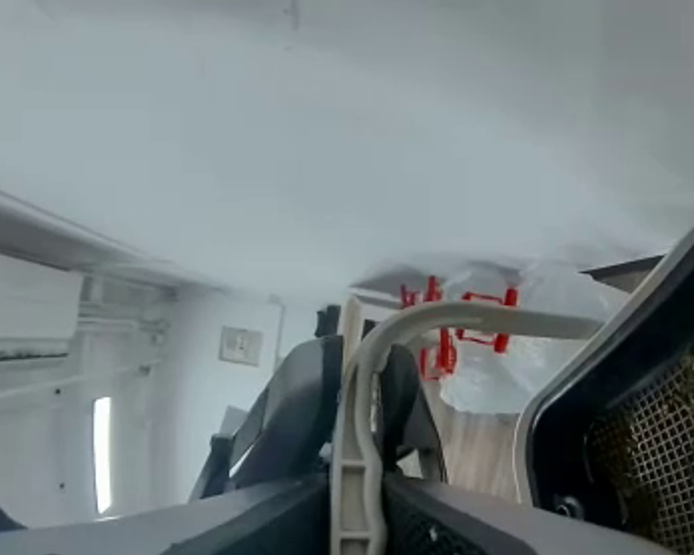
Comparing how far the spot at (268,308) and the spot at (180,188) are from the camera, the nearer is the spot at (180,188).
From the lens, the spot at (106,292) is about 113.5 inches away.
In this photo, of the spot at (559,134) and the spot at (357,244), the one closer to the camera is the spot at (559,134).
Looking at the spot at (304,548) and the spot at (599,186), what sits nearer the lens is the spot at (304,548).
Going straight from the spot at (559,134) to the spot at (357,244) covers 29.1 inches.
